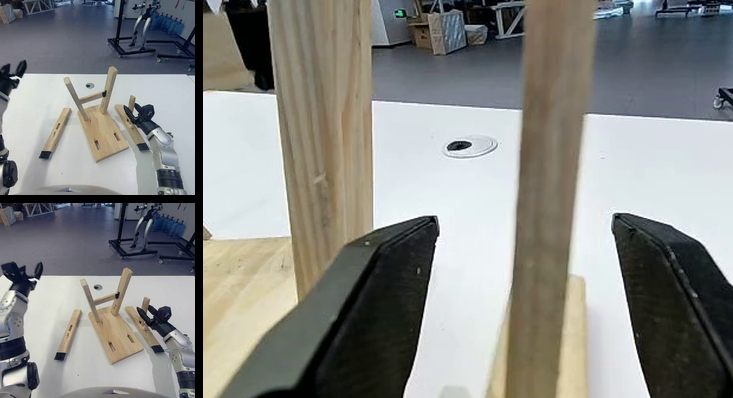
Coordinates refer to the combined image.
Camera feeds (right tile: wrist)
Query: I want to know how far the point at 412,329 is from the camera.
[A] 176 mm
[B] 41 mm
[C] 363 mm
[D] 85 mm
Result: [D]
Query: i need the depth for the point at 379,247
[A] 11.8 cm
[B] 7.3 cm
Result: [B]
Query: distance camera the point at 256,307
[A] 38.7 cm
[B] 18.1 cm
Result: [B]
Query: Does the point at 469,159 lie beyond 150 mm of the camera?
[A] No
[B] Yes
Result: [B]
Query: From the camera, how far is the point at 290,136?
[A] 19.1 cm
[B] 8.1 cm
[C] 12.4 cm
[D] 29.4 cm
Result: [C]
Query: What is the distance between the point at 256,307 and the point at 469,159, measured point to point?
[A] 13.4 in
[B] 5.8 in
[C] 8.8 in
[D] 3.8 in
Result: [C]
